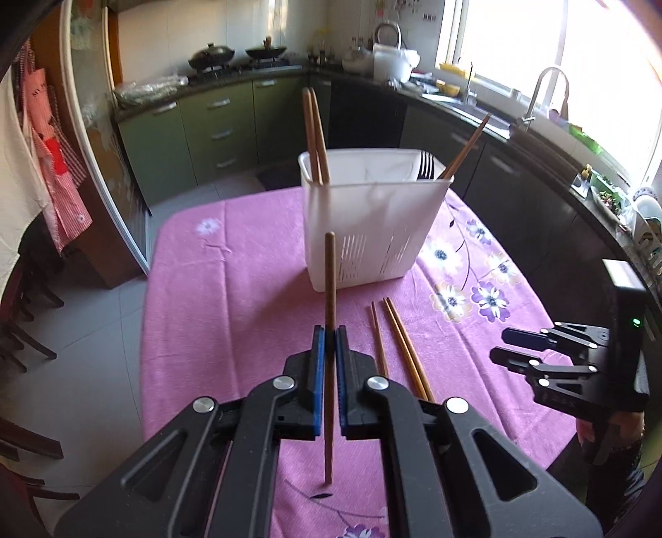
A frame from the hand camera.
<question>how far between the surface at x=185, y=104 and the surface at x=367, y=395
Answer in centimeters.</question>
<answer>That's roughly 168.5 cm.</answer>
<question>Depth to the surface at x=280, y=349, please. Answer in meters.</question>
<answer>0.268 m or so.</answer>
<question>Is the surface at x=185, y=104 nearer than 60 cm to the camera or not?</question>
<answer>no</answer>
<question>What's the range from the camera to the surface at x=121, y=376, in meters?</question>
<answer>Maybe 0.806 m.</answer>
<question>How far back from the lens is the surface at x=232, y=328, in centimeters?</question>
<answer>About 27.8 cm from the camera.</answer>
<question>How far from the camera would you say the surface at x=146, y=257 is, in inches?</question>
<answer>46.7 in from the camera.</answer>
